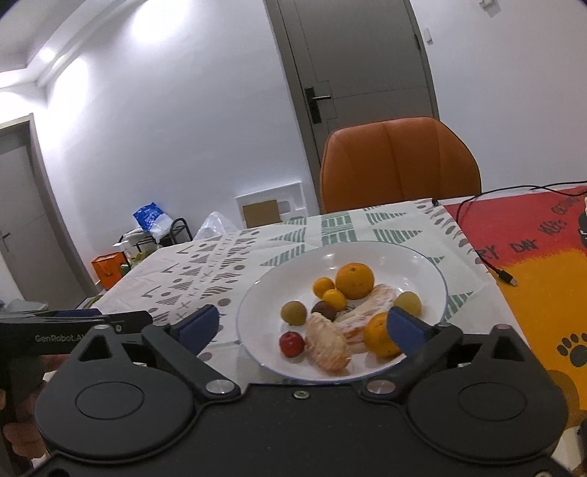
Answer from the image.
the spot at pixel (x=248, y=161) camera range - 1.71 m
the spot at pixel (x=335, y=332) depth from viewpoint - 0.21 m
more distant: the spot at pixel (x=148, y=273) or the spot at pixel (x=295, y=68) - The spot at pixel (x=295, y=68)
